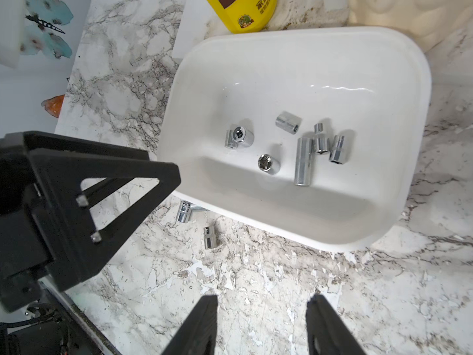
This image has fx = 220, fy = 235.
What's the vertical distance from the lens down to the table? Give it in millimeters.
The camera is at 242 millimetres.
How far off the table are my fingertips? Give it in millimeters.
The tips are 151 millimetres up.
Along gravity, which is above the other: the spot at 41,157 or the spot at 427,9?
The spot at 41,157 is higher.
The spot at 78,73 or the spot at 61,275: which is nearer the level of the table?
The spot at 78,73 is lower.
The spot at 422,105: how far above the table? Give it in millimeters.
It's 67 millimetres up.
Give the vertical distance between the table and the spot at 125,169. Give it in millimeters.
Its height is 154 millimetres.
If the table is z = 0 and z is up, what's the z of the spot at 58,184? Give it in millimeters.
Its height is 183 millimetres.
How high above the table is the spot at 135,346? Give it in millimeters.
It's 0 millimetres up.
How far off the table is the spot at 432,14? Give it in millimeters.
Its height is 66 millimetres.
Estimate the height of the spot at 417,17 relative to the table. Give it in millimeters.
It's 66 millimetres up.
